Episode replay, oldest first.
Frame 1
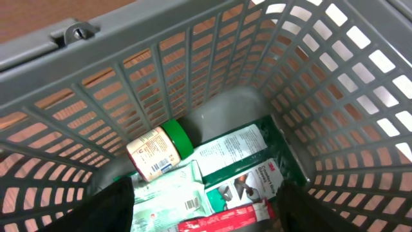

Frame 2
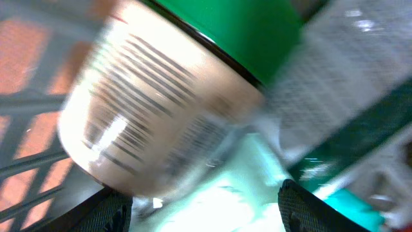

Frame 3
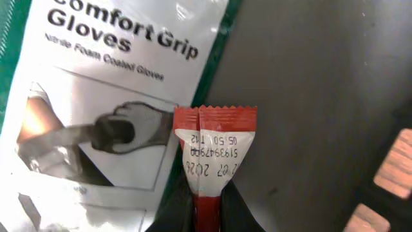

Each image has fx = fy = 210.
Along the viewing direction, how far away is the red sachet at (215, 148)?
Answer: ~7.7 cm
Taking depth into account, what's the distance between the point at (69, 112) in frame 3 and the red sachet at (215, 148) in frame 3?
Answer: ~5.4 cm
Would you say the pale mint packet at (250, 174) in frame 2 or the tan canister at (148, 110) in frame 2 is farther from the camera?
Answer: the pale mint packet
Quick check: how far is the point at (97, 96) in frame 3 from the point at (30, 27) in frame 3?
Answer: ~2.9 cm
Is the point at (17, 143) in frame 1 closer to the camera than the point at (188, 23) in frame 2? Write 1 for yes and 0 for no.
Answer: 0
